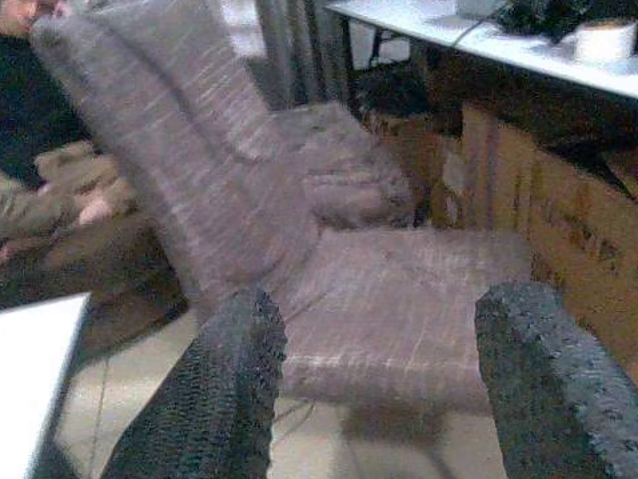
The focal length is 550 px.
[INFO] pixel (186,264) depth estimate: 28 inches
[INFO] sensor-to-pixel (325,375) distance: 28 inches
[INFO] camera depth of pixel (215,396): 3 inches
[INFO] depth to pixel (162,119): 28 inches
